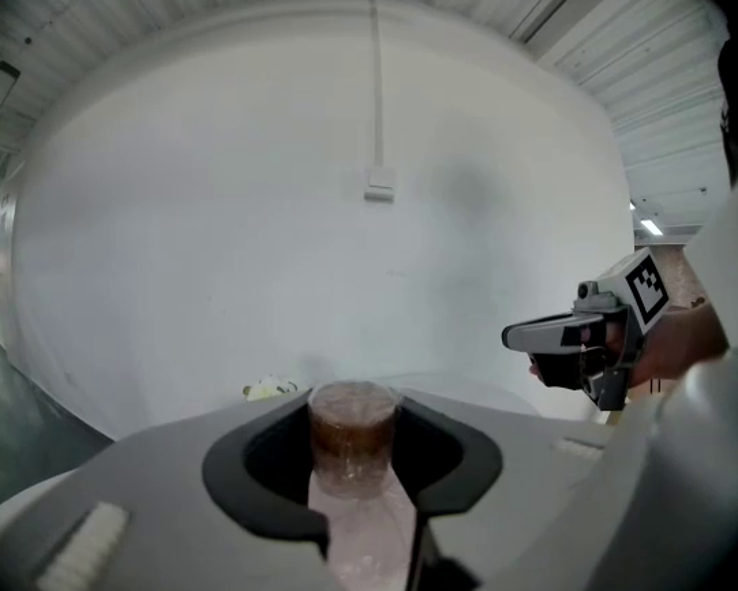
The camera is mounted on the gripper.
The surface at x=520, y=253 has a depth from the camera of sixty-nine centimetres.
In this photo, of the surface at x=315, y=190 and the surface at x=519, y=160, the more distant one is the surface at x=519, y=160.
Checking the surface at x=532, y=285 against the surface at x=168, y=275, the farther from the camera turns out to be the surface at x=532, y=285.
Seen from the camera, the surface at x=435, y=315 lies at a depth of sixty-five centimetres.
The estimated depth of the surface at x=430, y=260 from the camera is sixty-three centimetres.
